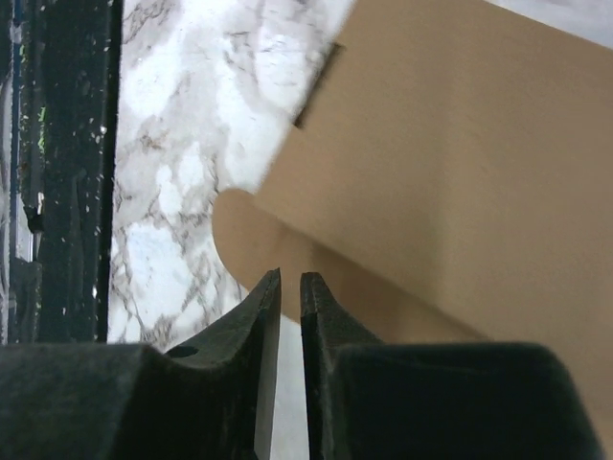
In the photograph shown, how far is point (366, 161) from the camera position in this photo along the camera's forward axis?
122 millimetres

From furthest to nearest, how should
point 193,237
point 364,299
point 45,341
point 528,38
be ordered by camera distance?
point 45,341 > point 193,237 > point 364,299 > point 528,38

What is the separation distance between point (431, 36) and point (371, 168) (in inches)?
1.75

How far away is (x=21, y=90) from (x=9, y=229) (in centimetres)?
8.3

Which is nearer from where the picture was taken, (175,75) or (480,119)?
(480,119)

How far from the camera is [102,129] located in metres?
0.210

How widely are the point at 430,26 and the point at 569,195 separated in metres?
0.066

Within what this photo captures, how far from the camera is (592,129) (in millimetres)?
108

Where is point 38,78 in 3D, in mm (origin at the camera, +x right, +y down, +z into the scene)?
(-157, -89, 216)

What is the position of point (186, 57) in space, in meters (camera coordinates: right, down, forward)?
(-0.063, -0.090, 0.195)

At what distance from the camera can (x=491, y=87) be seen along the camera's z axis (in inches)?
4.46

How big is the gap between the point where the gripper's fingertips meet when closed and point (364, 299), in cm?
4.7

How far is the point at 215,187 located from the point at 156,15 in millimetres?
97

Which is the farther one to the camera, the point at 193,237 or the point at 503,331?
the point at 193,237

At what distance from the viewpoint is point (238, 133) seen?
0.190 m

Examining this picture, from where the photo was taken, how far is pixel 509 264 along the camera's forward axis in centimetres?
11.5

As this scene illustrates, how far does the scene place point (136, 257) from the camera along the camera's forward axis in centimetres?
20.8

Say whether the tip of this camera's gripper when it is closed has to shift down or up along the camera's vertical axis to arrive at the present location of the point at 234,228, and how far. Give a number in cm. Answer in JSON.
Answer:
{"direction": "up", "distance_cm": 2.0}

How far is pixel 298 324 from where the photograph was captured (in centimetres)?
18.9

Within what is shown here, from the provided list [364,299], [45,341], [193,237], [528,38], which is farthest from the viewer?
[45,341]

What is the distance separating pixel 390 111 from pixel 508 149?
3.7 cm

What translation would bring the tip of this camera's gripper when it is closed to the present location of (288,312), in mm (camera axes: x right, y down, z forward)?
(-3, 22, 38)

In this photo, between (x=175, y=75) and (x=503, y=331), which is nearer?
(x=503, y=331)

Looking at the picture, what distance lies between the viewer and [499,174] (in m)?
0.114

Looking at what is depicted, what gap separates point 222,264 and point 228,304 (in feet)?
0.068

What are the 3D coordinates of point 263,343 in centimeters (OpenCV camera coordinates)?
(-1.1, 2.7, 9.0)

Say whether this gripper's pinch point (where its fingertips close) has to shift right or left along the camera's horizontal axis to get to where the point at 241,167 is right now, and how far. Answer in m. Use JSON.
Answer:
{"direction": "left", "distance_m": 0.027}
